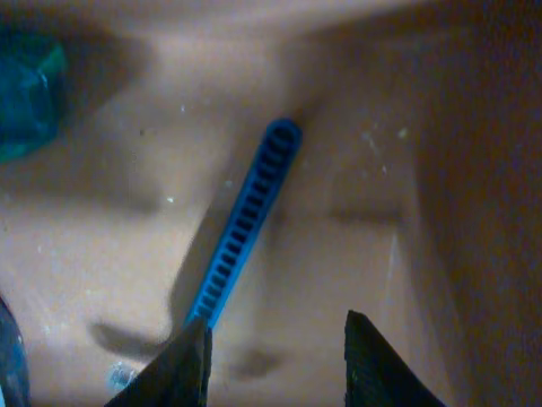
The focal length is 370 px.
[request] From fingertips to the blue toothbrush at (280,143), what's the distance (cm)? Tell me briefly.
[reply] About 6.1 cm from the blue toothbrush.
